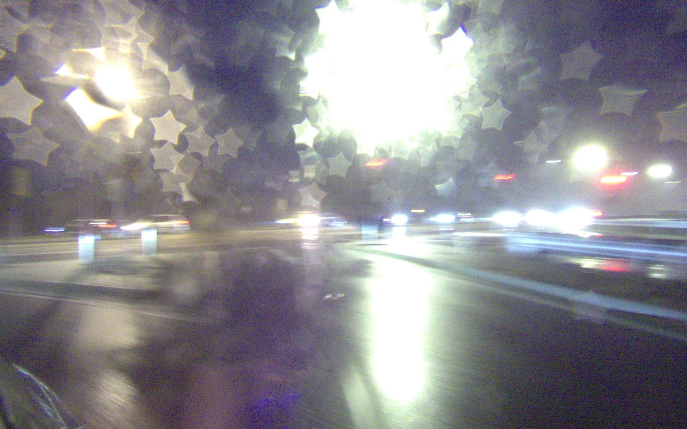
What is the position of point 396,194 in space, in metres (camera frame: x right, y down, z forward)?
(5.16, -1.90, 35.75)

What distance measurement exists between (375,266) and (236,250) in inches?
315

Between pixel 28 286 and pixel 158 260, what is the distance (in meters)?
3.87

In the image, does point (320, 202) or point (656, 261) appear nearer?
point (656, 261)

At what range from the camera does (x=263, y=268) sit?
10262mm

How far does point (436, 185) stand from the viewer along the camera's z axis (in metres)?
68.3

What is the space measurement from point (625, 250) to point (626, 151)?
2188cm

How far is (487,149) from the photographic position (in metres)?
21.7

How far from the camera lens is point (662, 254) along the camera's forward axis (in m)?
5.40

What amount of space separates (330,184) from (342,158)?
7.36m

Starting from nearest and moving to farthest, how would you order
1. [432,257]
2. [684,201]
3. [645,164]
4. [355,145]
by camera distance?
[432,257]
[355,145]
[645,164]
[684,201]

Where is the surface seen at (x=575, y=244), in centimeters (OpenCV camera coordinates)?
(428, 54, 683)

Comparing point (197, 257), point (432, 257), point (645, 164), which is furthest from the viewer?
point (645, 164)

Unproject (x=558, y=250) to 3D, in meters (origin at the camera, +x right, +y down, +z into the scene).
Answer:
(4.16, 0.68, 7.16)

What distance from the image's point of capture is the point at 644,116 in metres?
22.2

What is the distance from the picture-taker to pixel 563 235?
7.02 m

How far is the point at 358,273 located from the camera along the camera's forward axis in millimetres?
8866

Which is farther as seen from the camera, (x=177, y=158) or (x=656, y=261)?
(x=177, y=158)

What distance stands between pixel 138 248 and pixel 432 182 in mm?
58822

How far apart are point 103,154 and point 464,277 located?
29.7ft

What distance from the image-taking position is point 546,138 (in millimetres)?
18464

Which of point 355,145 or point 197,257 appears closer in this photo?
point 197,257

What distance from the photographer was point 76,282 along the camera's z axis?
766cm
